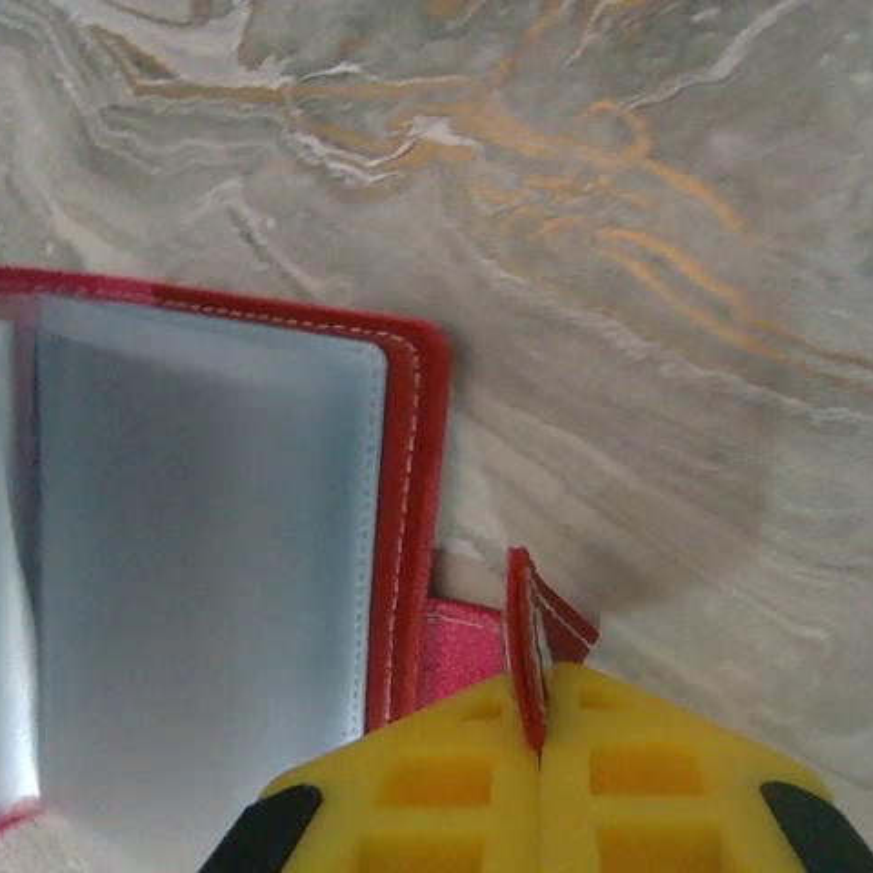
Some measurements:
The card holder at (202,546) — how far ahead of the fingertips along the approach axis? 2.2 cm along the approach axis.
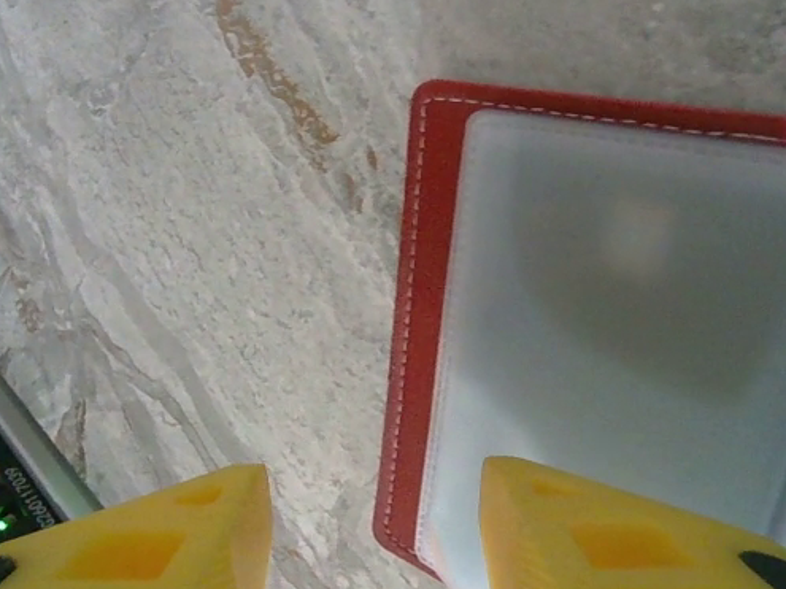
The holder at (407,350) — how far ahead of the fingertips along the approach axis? 3.8 cm along the approach axis.
